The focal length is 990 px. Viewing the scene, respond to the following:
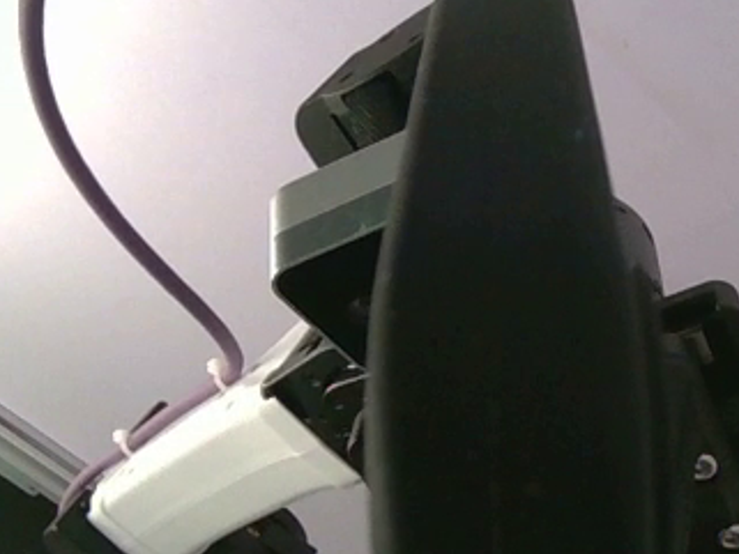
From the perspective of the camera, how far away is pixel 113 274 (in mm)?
839

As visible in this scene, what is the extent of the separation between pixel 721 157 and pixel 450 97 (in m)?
0.700

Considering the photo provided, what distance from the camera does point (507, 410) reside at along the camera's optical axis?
0.054m

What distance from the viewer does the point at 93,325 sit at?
2.823 ft

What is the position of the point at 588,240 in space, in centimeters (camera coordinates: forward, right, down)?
(6.0, 1.4, -0.2)

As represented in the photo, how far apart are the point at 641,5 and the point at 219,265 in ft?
1.249

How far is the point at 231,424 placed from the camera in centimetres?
40.9

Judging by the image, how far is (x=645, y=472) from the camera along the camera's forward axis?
53 millimetres

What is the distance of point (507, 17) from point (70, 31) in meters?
0.742

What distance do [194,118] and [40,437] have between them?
1.076ft

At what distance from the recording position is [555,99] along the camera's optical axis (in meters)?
0.075

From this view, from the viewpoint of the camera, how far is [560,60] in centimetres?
8.1

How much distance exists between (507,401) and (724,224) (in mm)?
735

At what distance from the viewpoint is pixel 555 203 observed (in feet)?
0.209

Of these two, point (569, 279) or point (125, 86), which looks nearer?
point (569, 279)

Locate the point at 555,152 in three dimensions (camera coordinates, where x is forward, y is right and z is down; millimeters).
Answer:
(68, 13, -9)

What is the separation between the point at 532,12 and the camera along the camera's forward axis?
0.089 metres

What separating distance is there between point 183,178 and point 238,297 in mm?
103

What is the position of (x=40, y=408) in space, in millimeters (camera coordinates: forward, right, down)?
(900, -279, 116)

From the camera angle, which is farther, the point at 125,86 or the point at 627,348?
the point at 125,86
